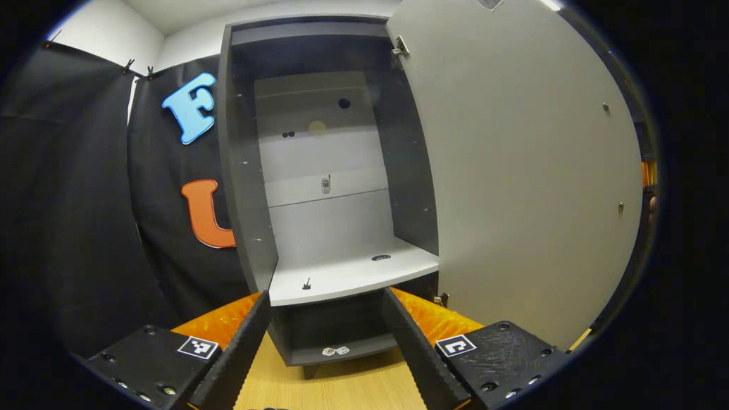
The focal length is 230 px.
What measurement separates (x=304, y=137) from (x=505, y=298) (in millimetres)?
621

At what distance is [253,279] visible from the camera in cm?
30.5

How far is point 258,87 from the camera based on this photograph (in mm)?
525

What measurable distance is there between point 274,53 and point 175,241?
797mm

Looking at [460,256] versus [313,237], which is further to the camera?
[313,237]

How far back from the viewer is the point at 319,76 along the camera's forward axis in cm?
57.7

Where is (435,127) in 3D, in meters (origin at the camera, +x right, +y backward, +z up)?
(0.129, -0.359, 0.151)

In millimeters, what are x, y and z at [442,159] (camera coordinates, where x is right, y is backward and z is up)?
(136, -363, 86)

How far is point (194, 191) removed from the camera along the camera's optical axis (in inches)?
25.24

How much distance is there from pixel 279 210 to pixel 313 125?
287mm

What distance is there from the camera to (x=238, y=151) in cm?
33.3

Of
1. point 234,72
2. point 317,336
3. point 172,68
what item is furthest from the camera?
point 172,68

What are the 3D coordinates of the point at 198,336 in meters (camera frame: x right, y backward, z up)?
(-0.075, -0.068, -0.075)

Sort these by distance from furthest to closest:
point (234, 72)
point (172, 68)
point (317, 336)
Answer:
point (172, 68), point (317, 336), point (234, 72)

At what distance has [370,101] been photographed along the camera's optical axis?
0.625 meters

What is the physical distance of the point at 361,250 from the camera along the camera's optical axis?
0.582m

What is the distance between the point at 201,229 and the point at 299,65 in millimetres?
702

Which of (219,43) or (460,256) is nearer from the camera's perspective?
(460,256)

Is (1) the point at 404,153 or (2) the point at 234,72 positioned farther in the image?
(1) the point at 404,153

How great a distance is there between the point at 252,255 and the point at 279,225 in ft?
0.871

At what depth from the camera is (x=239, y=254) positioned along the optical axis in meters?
0.296

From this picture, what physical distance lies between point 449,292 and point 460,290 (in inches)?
1.45

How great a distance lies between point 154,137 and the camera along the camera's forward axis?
565mm
